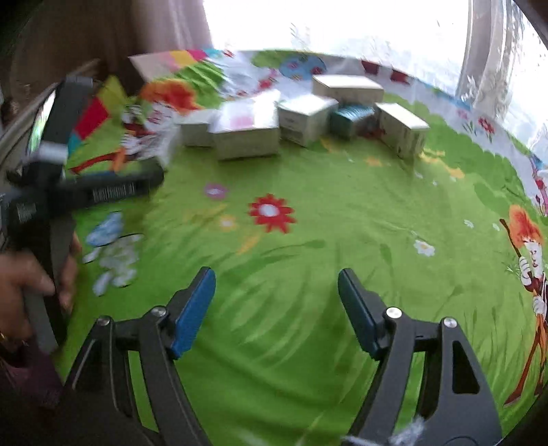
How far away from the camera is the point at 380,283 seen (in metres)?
0.123

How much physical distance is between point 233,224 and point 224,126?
103 millimetres

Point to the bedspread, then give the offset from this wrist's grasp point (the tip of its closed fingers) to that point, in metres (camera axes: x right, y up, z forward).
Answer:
(308,240), offset (0.022, 0.018, 0.020)

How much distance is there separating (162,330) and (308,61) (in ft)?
1.607

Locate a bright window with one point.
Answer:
(342, 24)

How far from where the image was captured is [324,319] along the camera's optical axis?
0.371 ft

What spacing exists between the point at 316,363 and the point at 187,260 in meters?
0.113

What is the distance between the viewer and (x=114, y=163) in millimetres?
241

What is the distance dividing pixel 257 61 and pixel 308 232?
44.6cm

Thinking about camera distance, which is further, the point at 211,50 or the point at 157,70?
the point at 211,50

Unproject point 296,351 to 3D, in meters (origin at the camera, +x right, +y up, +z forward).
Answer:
(0.012, -0.079, 0.102)

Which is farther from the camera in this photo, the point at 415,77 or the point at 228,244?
the point at 415,77

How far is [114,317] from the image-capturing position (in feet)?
0.367

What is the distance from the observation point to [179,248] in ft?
0.495

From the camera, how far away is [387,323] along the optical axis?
6.6cm

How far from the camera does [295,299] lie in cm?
12.3

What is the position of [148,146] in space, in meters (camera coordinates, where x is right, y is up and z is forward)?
(-0.195, 0.103, 0.265)

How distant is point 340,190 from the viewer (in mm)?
179

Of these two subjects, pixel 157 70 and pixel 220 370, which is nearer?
pixel 220 370
